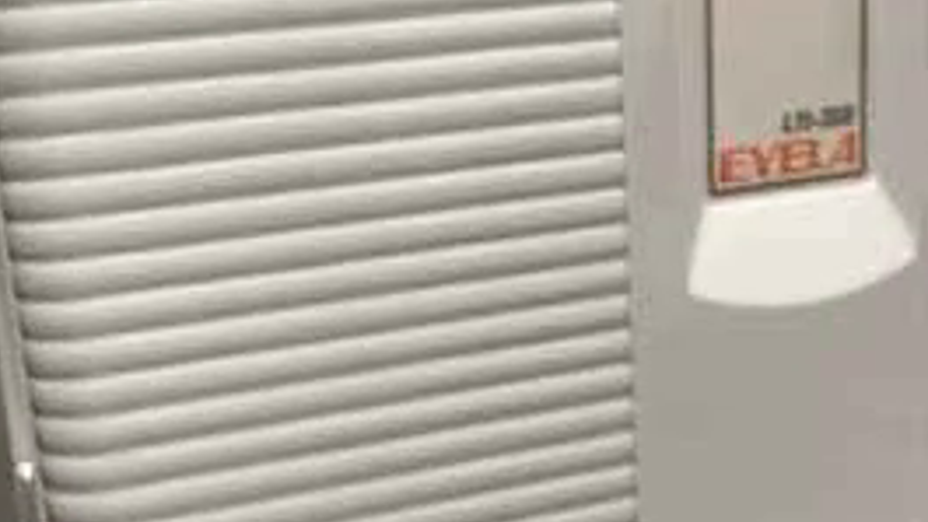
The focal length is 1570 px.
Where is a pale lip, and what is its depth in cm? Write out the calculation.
Pixel: (807, 250)
Endpoints: (790, 195), (807, 306)
Span in pixels = √((807 - 790)² + (306 - 195)²) = 112 px
Actual span ≈ 2.2 cm
Distance = focal length · actual span / span in pixels = 1570 · 2.2 / 112 = 30.8 cm
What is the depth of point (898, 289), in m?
0.32
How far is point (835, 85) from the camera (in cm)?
30.4
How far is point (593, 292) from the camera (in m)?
0.29
